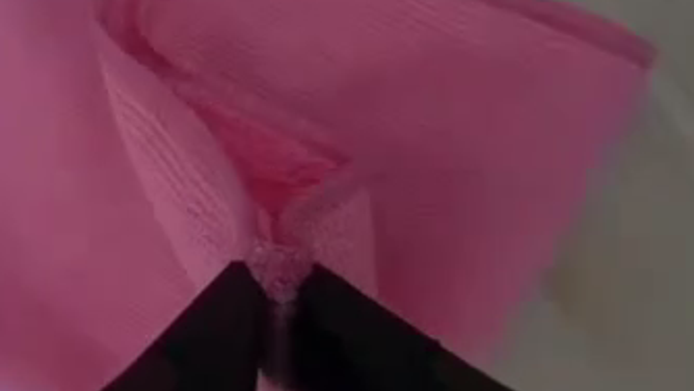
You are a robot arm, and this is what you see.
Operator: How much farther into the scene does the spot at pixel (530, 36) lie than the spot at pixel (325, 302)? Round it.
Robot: Around 6 cm deeper.
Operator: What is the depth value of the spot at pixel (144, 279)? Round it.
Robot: Close to 16 cm.
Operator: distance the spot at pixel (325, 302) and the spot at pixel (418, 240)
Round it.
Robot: I get 6 cm.
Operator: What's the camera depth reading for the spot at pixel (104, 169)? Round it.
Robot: I'd estimate 16 cm.
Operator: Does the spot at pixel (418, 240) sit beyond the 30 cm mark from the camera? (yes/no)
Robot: no
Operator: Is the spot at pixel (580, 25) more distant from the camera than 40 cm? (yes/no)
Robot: no
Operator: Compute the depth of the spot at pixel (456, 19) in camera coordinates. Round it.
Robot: Close to 15 cm.
